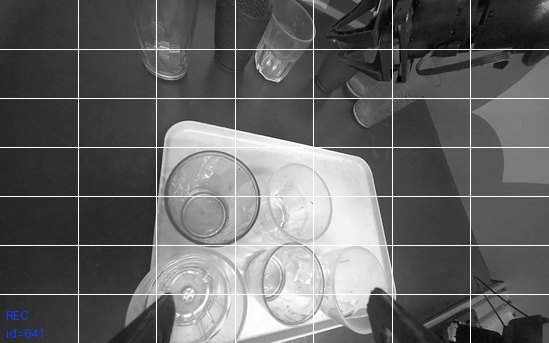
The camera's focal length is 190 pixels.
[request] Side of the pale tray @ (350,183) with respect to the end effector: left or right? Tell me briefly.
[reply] Right, that's it.
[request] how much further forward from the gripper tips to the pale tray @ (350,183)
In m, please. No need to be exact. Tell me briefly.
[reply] Roughly 0.28 m ahead of the tips.
